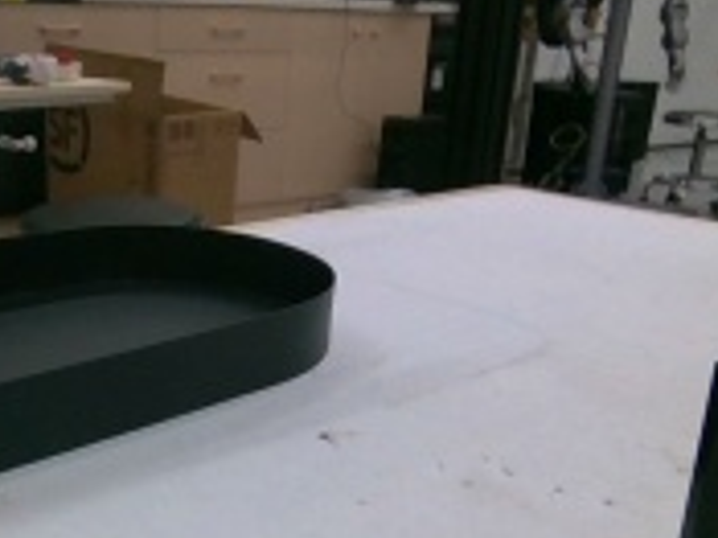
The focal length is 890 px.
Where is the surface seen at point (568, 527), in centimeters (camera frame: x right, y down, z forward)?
(5.9, 7.5, 26.9)

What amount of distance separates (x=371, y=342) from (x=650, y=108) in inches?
154.29

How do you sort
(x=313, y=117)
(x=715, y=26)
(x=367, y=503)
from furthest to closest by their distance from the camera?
(x=715, y=26), (x=313, y=117), (x=367, y=503)

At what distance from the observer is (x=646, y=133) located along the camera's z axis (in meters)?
4.084

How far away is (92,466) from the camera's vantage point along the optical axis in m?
0.270

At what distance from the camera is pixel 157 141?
2.258 metres

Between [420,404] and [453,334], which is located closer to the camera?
[420,404]

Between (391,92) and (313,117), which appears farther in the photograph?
(391,92)

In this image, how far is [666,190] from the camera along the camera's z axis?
4050 mm

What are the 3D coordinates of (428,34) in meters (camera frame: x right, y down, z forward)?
(0.245, -0.900, 3.673)

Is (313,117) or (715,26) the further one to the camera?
(715,26)

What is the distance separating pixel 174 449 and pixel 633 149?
4.005 meters

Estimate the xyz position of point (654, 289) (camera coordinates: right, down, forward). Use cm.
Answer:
(15.7, 1.3, 53.2)

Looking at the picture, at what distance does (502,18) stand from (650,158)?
2.966 metres

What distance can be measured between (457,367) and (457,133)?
1294mm

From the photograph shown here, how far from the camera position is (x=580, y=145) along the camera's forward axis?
388.0 cm

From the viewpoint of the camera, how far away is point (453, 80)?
1.647m

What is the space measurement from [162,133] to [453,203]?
1.647 metres

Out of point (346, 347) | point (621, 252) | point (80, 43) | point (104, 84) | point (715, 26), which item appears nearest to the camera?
point (346, 347)

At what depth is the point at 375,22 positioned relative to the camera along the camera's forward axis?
3.453 meters

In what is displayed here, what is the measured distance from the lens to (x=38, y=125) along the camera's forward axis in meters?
2.390

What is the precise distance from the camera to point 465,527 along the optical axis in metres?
0.262

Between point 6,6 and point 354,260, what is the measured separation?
6.803 feet
